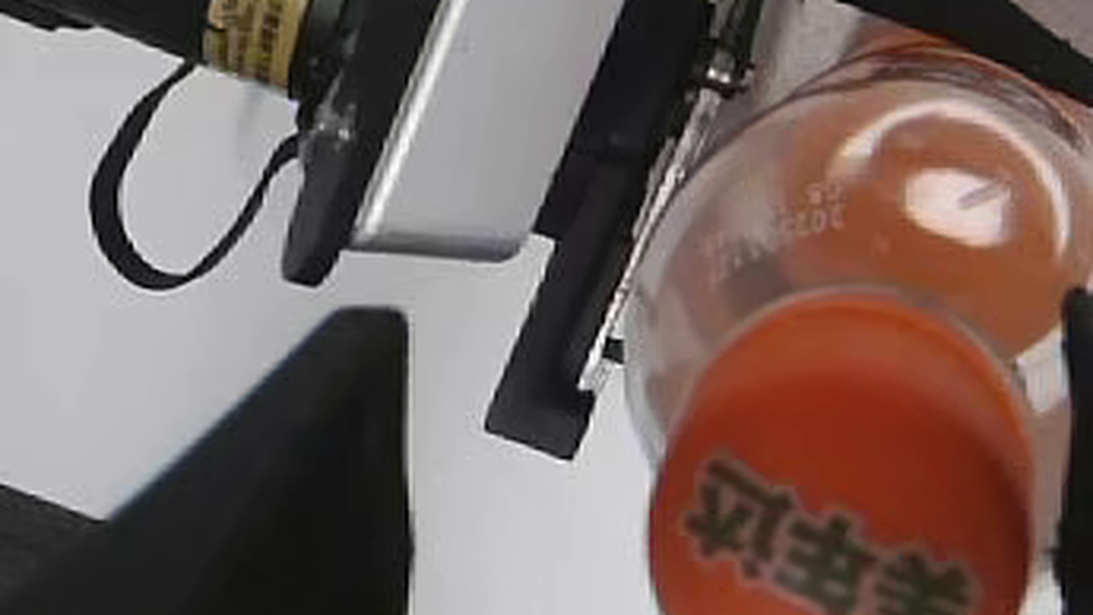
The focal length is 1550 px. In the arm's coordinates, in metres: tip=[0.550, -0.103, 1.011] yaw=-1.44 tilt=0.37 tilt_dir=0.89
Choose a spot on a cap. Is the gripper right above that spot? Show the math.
Cap: pixel (847, 511)
Where the gripper would land: (736, 421)
Error right in the image: about 0.011 m
Error up in the image: about -0.002 m
Image right, in the arm's axes = (cos(yaw), sin(yaw)) = (cos(-1.44), sin(-1.44)) = (0.130, -0.991)
Image up, in the arm's axes = (-sin(yaw), cos(yaw)) = (0.991, 0.130)
Move = error right * image right + error up * image up = 0.011 * (0.130, -0.991) + (-0.002) * (0.991, 0.130) = (-0.001, -0.011) m
Target = tip + move = (0.550, -0.103) + (-0.001, -0.011) = (0.549, -0.114) m
Length of the move = sqrt((-0.001)^2 + (-0.011)^2) = 0.011 m
Lined up (within 0.02 m)? 0.011 < 0.02, so yes
